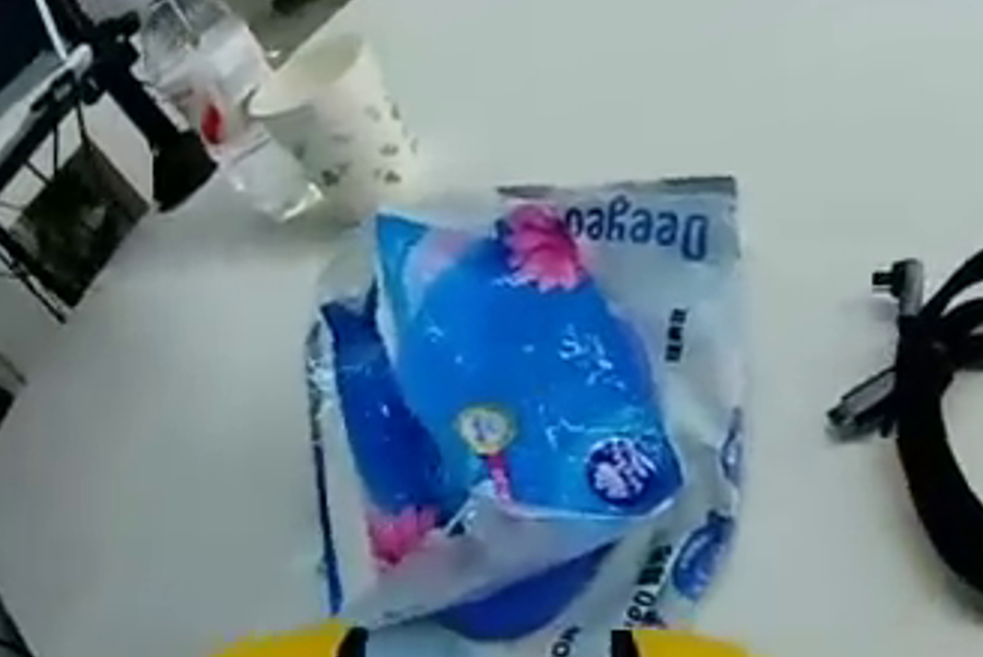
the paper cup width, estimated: 5.3 cm
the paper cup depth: 26.9 cm
